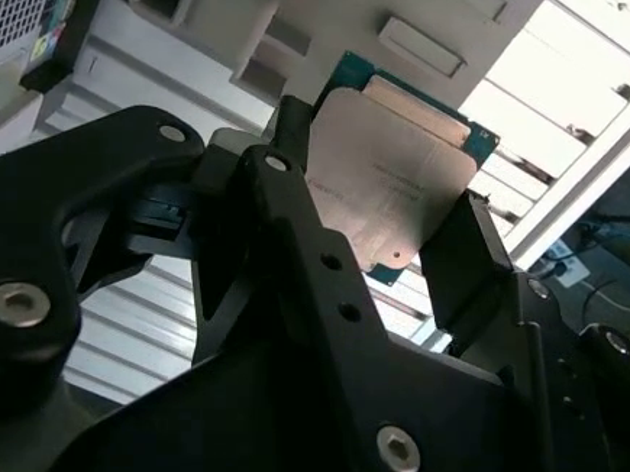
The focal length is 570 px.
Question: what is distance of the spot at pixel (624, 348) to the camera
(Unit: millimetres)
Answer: 109 mm

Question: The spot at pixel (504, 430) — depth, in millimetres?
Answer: 82 mm

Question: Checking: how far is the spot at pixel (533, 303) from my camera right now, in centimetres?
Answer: 11.0 cm

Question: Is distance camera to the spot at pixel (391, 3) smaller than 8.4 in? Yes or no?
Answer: no

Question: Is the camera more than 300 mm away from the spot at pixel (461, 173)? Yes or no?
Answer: no

